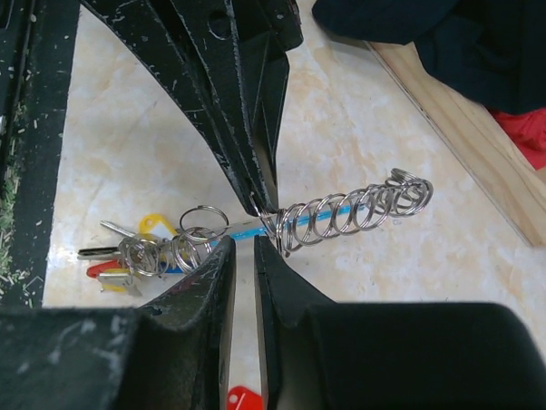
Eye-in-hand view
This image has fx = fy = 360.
Would you say the red tag is less than 0.1 m from the gripper's fingertips? True or false?
false
